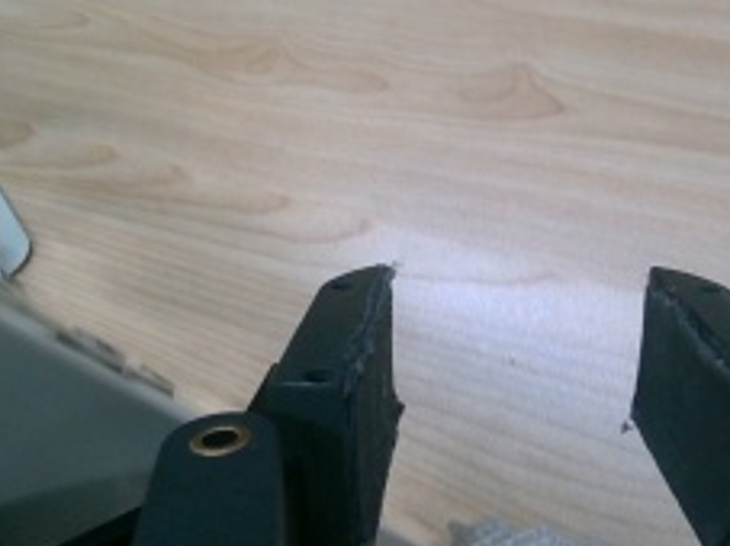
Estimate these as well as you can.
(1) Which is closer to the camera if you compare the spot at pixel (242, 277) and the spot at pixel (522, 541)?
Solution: The spot at pixel (522, 541)
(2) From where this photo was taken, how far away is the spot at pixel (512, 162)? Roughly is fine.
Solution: 23 cm
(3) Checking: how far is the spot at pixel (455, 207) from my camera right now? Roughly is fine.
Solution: 23 cm
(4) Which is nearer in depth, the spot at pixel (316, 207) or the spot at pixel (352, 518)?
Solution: The spot at pixel (352, 518)
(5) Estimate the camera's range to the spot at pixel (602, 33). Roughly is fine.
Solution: 24 cm
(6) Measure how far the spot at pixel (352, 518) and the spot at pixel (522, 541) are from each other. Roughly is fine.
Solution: 11 cm
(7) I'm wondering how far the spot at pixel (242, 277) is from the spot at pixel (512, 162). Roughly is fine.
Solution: 10 cm
